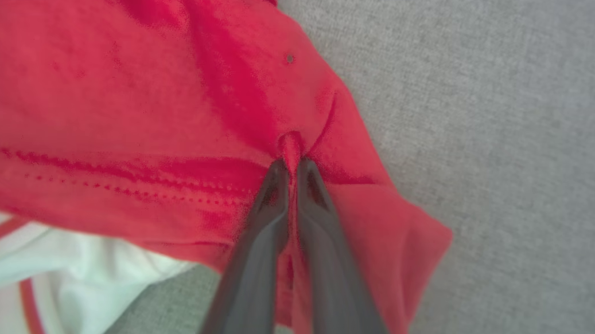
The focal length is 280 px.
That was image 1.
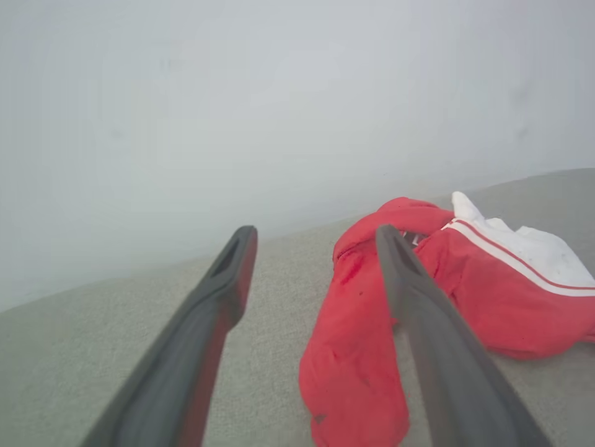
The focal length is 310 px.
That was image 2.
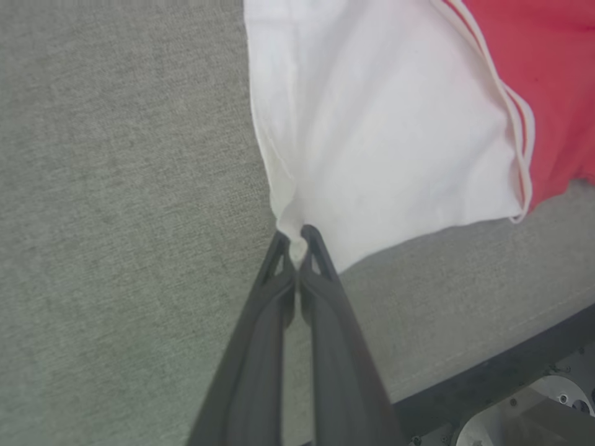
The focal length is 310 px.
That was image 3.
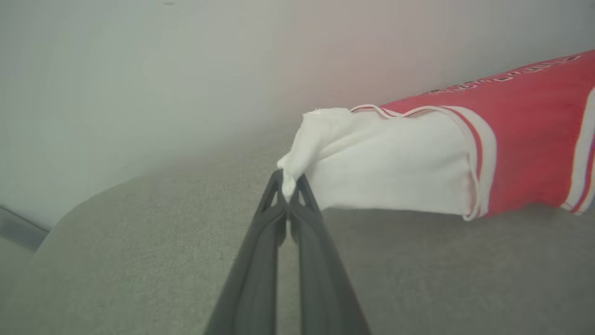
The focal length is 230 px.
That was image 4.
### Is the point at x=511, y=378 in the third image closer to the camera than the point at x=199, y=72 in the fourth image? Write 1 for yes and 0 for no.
1

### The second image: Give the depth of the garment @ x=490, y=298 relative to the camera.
~22.7 centimeters

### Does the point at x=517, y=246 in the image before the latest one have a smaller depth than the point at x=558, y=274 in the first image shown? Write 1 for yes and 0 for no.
0

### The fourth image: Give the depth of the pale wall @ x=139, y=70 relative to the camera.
~38.7 centimeters

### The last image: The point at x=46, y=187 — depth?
~54.7 centimeters

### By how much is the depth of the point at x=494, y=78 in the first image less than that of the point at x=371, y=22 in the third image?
3.4 centimeters

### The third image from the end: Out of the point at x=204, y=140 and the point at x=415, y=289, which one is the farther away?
the point at x=204, y=140

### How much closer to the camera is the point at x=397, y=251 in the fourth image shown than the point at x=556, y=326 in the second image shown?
3.1 centimeters

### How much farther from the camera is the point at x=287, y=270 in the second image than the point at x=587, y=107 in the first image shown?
27.5 centimeters

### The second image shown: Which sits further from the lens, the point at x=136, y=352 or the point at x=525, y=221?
the point at x=525, y=221

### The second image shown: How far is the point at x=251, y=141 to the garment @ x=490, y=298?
~45.2 centimeters

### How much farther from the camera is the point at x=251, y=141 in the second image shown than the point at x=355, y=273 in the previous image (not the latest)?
41.8 centimeters

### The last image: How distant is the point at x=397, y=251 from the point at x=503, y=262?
~6.9 centimeters

